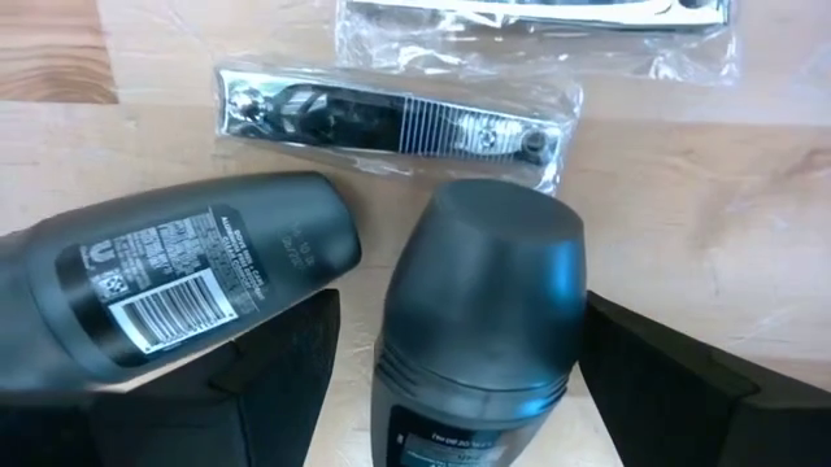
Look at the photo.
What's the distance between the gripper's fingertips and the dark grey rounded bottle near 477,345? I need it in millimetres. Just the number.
28
